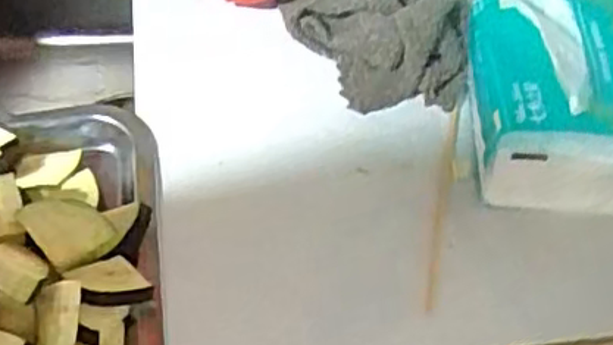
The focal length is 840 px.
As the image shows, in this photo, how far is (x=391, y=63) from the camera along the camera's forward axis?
1.632 feet

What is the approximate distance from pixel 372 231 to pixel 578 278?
4.53 inches

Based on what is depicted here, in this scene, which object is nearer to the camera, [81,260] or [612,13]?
[81,260]

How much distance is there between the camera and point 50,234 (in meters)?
0.396

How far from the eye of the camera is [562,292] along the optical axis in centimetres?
45.4

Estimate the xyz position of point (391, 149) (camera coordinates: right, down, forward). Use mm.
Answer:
(48, -13, 467)

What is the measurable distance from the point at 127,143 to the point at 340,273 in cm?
13.8

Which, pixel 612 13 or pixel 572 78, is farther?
pixel 612 13

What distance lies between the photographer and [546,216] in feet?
1.497

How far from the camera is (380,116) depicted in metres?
0.488

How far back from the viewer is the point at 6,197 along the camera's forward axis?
0.404m

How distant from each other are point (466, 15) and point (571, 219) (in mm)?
132

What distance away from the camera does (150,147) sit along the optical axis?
1.548ft

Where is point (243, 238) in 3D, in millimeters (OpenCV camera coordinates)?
(-33, 35, 445)

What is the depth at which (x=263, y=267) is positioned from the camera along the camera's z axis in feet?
1.457

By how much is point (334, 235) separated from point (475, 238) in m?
0.077

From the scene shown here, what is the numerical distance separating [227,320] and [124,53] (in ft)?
1.598

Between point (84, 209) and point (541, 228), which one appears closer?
point (84, 209)

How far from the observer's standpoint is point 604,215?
45.2 cm

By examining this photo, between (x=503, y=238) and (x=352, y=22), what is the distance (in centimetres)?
15.7

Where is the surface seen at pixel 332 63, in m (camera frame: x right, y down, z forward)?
(0.016, -0.066, 0.508)
